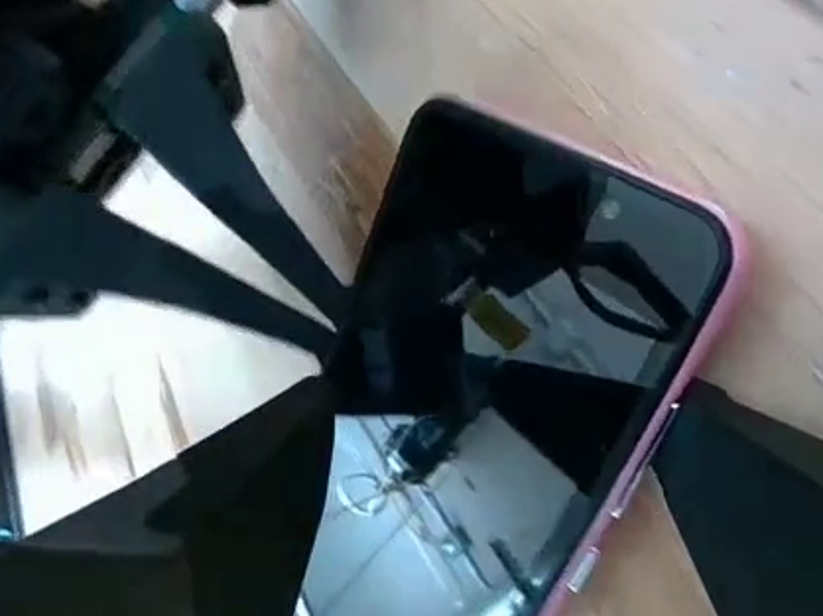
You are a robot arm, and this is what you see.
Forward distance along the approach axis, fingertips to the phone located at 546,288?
Around 12 millimetres to go.
